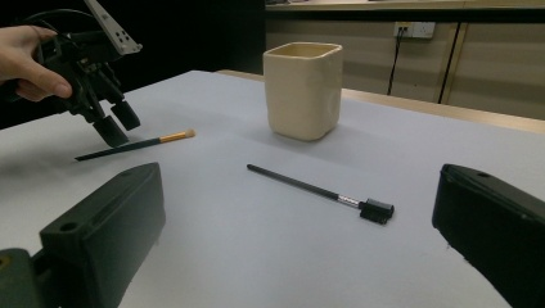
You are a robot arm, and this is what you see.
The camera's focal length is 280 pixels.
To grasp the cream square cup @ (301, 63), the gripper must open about 9.6 cm.
